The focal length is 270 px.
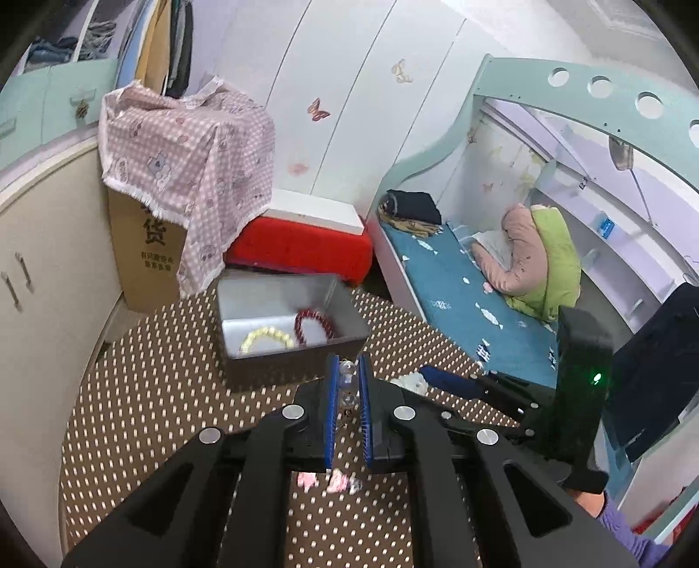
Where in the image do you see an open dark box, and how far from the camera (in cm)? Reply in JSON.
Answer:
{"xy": [288, 326], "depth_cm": 32.7}

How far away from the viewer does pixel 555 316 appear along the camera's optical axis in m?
1.21

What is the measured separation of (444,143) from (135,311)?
187.2 cm

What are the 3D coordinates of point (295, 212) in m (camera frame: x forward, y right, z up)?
(1.270, -0.268, 0.398)

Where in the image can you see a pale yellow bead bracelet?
(267, 341)

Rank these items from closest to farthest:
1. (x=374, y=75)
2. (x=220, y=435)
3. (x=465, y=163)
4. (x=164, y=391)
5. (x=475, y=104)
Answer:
(x=220, y=435), (x=164, y=391), (x=374, y=75), (x=475, y=104), (x=465, y=163)

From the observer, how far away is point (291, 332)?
0.32 meters

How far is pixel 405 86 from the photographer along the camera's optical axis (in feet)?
3.71

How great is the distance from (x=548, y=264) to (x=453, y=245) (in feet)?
1.97

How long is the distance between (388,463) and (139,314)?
131.5cm

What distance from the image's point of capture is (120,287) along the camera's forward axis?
2.869 feet

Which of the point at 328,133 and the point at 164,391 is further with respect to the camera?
the point at 328,133

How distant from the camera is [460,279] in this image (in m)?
1.26

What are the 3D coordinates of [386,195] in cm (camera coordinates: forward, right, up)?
(147.7, 20.6, 56.3)

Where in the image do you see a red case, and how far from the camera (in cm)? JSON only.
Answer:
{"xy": [302, 251], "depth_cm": 136.8}

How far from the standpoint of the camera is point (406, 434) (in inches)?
2.78

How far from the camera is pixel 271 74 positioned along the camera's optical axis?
0.99 m

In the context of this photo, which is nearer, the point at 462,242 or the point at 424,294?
the point at 424,294

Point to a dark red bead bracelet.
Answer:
(313, 327)

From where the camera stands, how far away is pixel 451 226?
1.76 meters

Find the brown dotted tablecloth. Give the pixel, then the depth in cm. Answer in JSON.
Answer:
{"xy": [175, 415], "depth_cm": 19.4}

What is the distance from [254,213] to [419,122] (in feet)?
3.42
